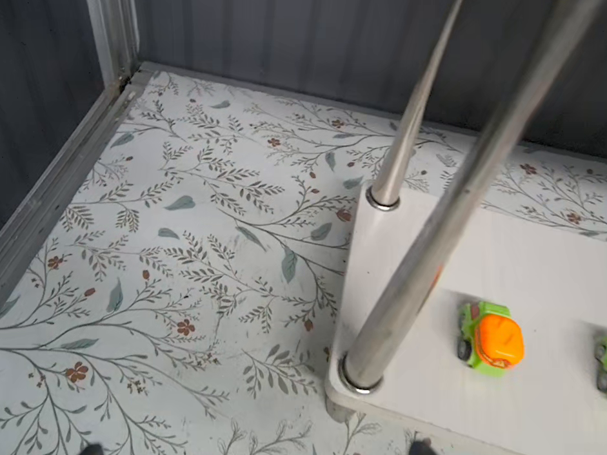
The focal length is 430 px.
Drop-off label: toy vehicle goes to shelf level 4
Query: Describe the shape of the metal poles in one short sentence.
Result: They are long, straight and cylindrical.
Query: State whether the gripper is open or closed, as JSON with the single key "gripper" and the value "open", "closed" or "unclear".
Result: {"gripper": "unclear"}
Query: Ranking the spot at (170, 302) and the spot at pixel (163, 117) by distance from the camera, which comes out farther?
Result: the spot at pixel (163, 117)
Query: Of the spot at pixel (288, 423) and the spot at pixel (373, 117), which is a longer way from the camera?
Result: the spot at pixel (373, 117)
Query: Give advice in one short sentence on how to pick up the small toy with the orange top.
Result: Grip it gently by its sides and lift it straight up, keeping clear of the metal poles.
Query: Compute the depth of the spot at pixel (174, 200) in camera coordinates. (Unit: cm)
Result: 44.8 cm
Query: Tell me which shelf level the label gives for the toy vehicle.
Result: Shelf level 4
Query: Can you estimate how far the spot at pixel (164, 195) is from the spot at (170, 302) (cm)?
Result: 12.2 cm
